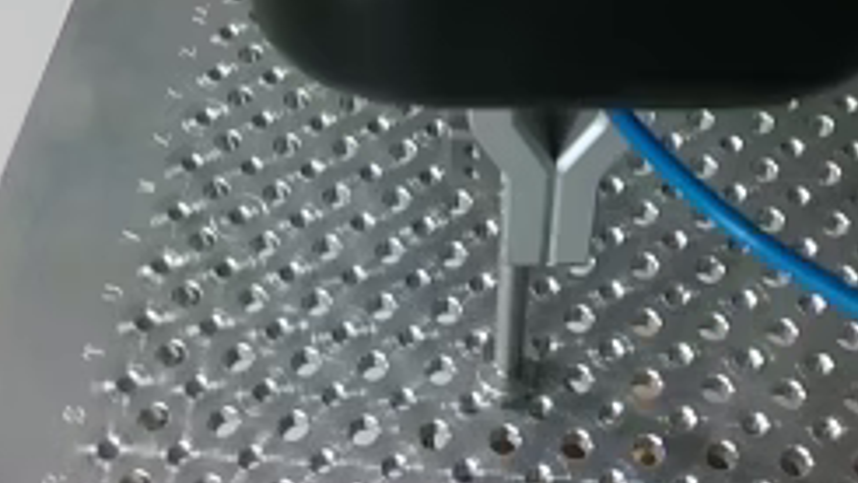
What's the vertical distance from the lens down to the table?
It's 29cm up.
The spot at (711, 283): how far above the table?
It's 0cm up.
